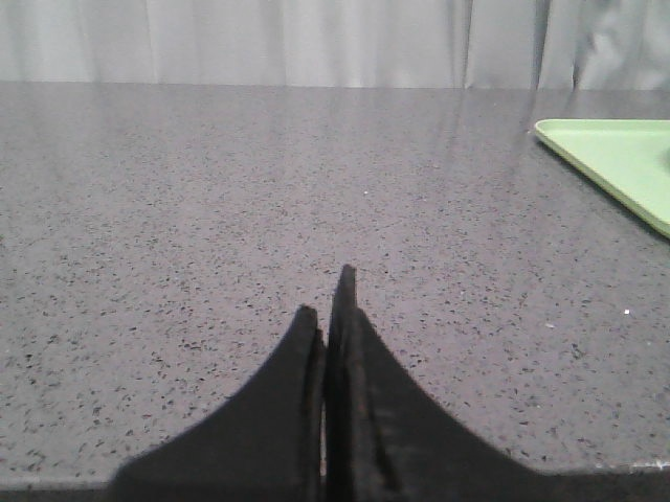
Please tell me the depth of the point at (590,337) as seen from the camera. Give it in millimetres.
241 mm
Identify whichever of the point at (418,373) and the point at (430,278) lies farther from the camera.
the point at (430,278)
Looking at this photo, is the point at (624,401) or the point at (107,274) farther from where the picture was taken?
the point at (107,274)
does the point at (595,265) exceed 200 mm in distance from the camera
yes
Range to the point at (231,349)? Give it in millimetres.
227 mm
